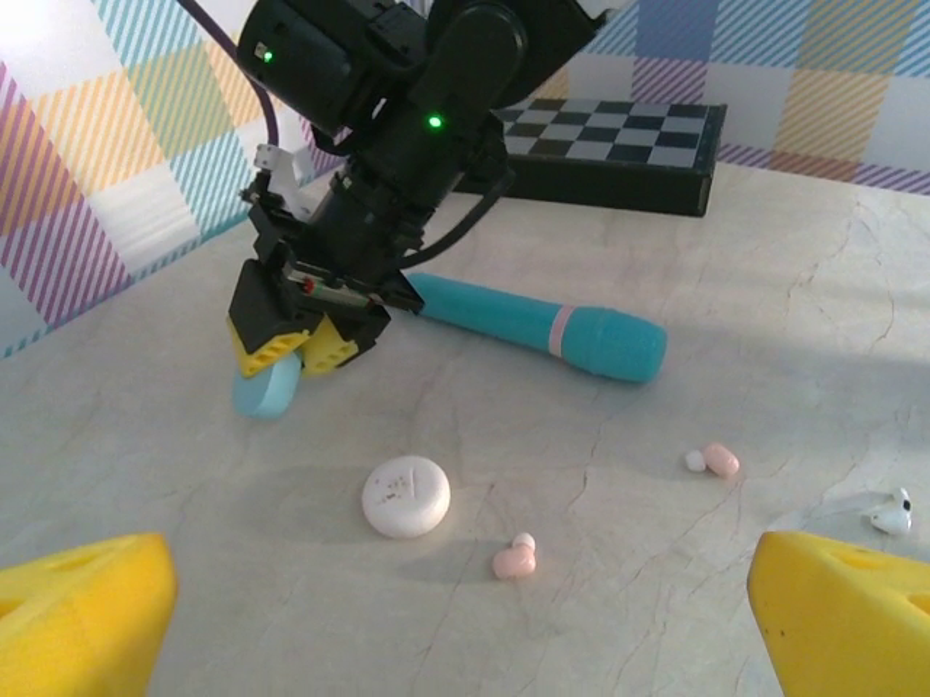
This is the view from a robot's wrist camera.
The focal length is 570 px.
### Suppose a toy car drives from the white earbud at (887,511) straight to the photo's left side. Does it have to cross the middle of the photo?
A: no B: yes
B

### On a crowded shelf, which would be easier to squeeze into a gap, the pale pink earbud at (516,558) or the closed white case at (404,495)?
A: the pale pink earbud B: the closed white case
A

### Switching this landscape shot to portrait by rotating it 90 degrees to the right, is the pale pink earbud at (516,558) above or below the white earbud at (887,511)?
A: below B: above
B

### Would the claim that the pale pink earbud at (516,558) is larger than the closed white case at (404,495) be incorrect for the real objects?
A: no B: yes
B

